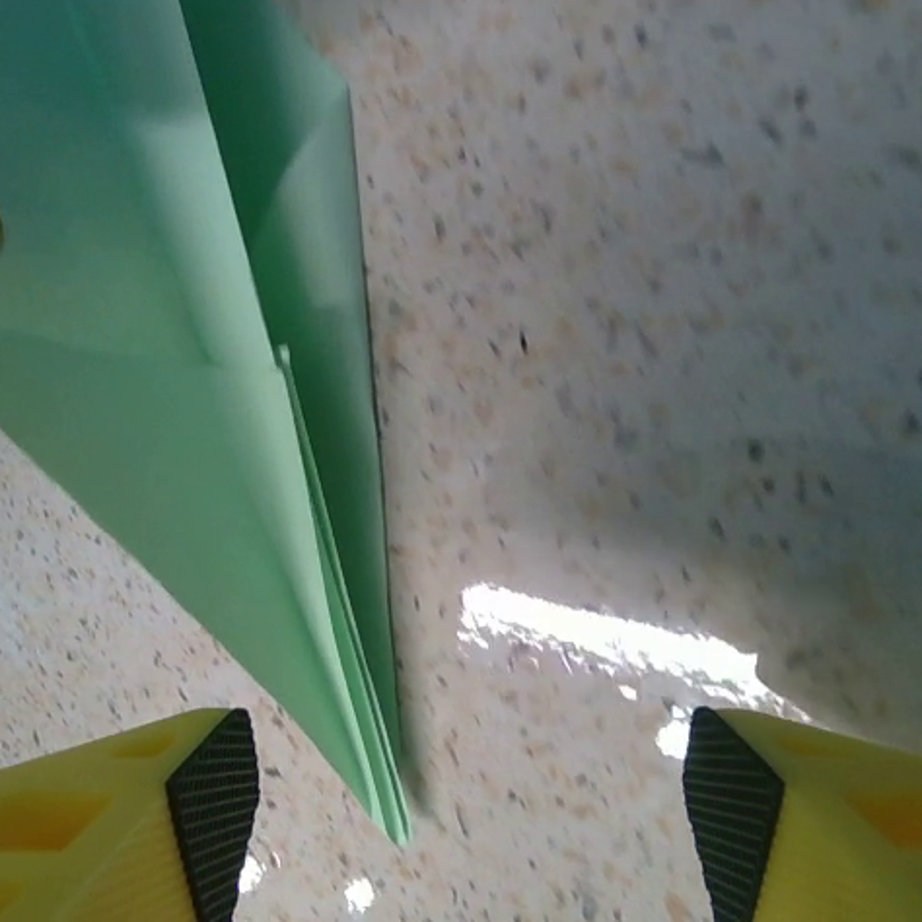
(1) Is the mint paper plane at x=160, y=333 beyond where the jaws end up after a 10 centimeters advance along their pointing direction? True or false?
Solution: False.
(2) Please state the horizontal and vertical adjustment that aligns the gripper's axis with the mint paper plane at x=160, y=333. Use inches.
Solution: 2.4 inches left and 1.1 inches up.
